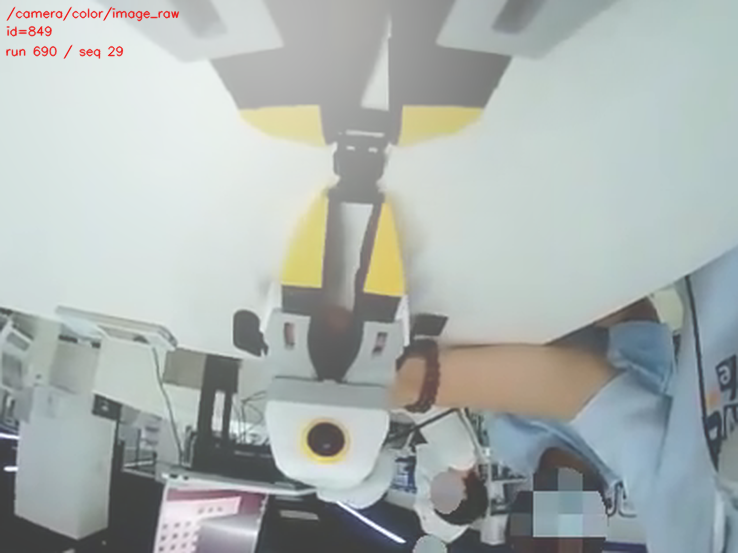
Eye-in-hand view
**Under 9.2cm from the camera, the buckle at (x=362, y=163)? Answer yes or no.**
no

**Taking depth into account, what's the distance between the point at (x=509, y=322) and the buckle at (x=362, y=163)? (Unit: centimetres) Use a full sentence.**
The estimated distance from the buckle at (x=362, y=163) to the point at (x=509, y=322) is 21.3cm.

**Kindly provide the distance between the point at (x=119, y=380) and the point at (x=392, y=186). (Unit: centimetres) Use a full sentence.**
The estimated distance from the point at (x=392, y=186) to the point at (x=119, y=380) is 196.3cm.

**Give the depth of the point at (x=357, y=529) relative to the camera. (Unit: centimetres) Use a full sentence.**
The scene depth at the point at (x=357, y=529) is 459.9cm.

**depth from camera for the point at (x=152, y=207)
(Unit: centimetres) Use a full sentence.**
Looking through the camera, the point at (x=152, y=207) is about 17.2cm away.

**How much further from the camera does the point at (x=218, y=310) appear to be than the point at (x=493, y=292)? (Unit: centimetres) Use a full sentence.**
How much farther the point at (x=218, y=310) is than the point at (x=493, y=292) from the camera: 5.8cm.

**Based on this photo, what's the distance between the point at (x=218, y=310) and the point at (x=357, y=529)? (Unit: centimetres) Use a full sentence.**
From the point at (x=218, y=310) to the point at (x=357, y=529) it is 565.4cm.

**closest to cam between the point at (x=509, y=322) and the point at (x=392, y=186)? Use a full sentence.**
Looking at the point at (x=509, y=322) and the point at (x=392, y=186), the camera sits closer to the point at (x=392, y=186).

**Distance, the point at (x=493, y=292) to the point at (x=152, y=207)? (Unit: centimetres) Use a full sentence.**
The real-world distance between the point at (x=493, y=292) and the point at (x=152, y=207) is approximately 21.9cm.

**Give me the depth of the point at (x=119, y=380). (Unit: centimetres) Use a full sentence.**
The range from the camera to the point at (x=119, y=380) is 154.0cm.

